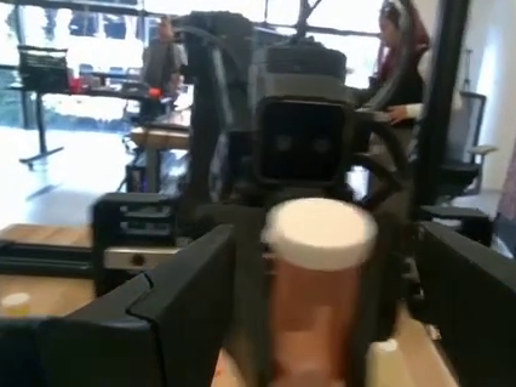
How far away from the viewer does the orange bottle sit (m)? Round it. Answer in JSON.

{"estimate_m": 0.10}

